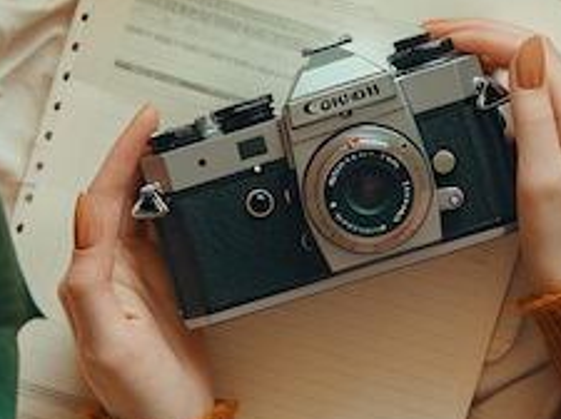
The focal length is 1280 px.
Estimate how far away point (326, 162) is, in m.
0.756
